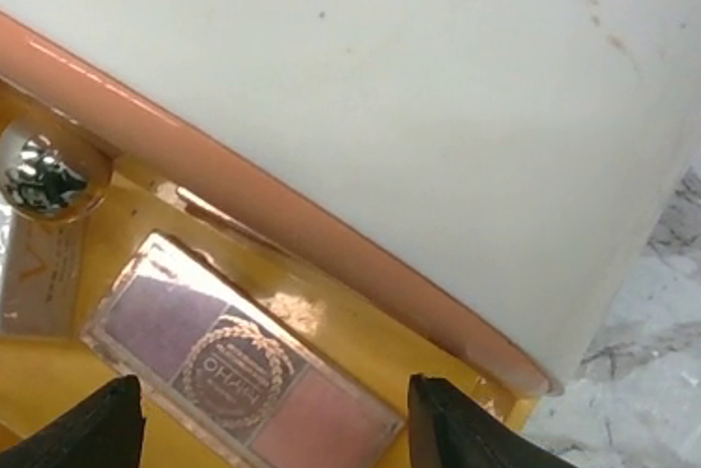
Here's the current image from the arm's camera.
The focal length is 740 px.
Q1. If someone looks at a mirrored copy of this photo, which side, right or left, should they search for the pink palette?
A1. right

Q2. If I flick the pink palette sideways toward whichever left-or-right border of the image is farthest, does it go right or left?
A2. right

